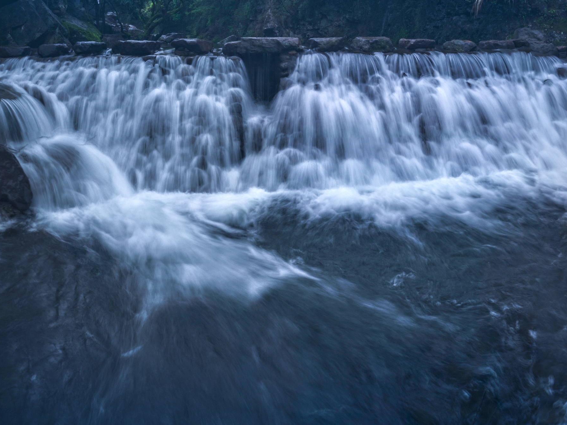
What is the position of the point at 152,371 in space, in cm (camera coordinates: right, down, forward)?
(-98, 120, 284)

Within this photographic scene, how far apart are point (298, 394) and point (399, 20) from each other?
47.9ft

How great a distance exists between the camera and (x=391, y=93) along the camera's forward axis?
7649 millimetres

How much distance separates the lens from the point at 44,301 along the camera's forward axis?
337 cm

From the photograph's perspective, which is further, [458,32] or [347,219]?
[458,32]

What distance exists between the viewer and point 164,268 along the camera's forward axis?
413cm

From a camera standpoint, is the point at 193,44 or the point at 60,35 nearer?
the point at 193,44

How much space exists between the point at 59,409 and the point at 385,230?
3909 millimetres

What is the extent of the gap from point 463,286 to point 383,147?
12.5ft

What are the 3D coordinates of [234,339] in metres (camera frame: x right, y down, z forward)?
(-0.42, 1.07, 3.20)

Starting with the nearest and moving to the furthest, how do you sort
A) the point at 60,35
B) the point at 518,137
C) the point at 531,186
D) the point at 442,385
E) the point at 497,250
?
the point at 442,385 < the point at 497,250 < the point at 531,186 < the point at 518,137 < the point at 60,35

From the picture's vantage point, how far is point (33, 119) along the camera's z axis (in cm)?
605

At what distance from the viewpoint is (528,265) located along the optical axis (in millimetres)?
4095

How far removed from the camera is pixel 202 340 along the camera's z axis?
3140mm

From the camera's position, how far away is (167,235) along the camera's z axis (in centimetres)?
481

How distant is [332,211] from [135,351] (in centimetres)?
332

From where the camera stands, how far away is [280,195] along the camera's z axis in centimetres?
608

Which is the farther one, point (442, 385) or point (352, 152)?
point (352, 152)

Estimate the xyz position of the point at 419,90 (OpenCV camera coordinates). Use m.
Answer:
(2.74, -2.47, 7.74)

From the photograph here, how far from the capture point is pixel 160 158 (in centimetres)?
655

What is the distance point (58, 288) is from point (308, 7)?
1529cm

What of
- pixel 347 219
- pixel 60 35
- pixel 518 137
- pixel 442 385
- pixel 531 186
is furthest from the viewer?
pixel 60 35

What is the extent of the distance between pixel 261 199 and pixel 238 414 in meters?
3.74
